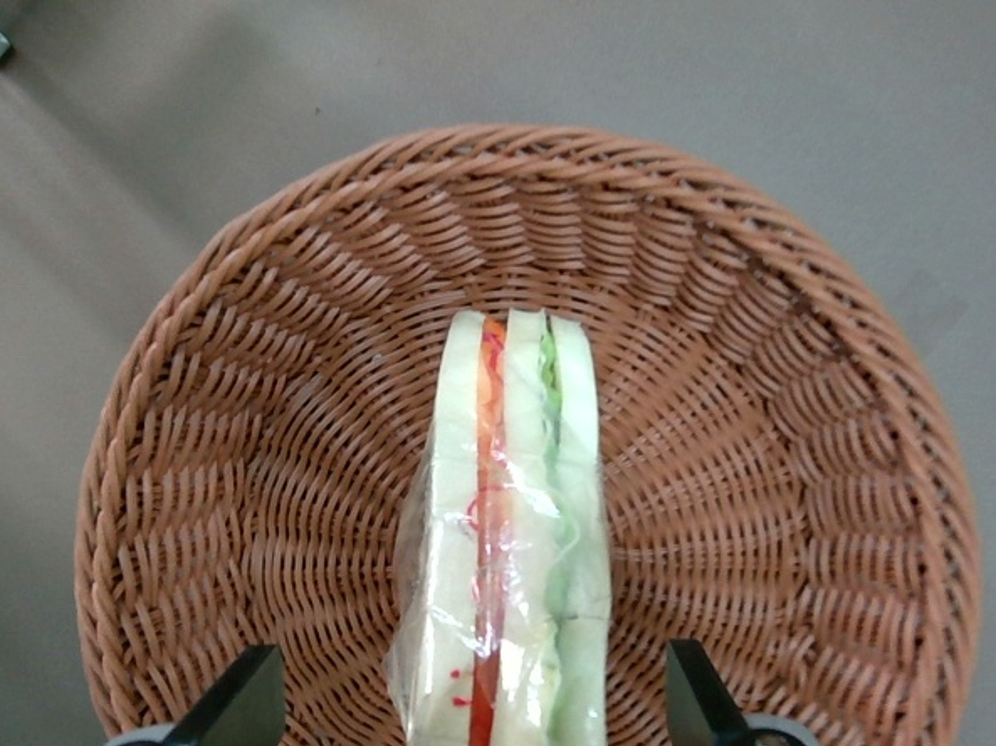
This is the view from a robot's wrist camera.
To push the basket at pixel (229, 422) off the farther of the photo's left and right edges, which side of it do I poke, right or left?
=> Left
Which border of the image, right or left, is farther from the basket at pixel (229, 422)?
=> Right
